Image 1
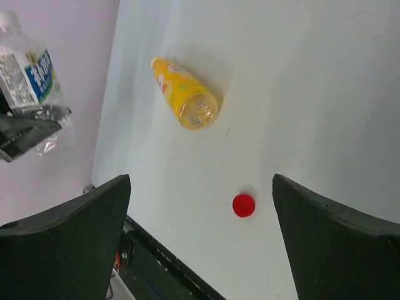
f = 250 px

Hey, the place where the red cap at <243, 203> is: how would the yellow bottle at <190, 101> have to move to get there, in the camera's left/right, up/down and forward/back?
right by 7.6 centimeters, down by 14.8 centimeters, back by 2.1 centimeters
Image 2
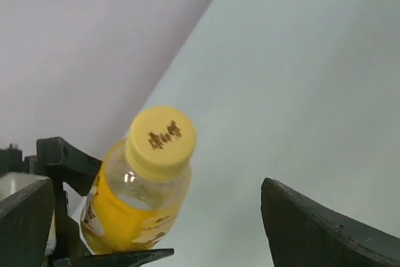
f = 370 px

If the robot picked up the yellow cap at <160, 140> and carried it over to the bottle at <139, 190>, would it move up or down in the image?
down
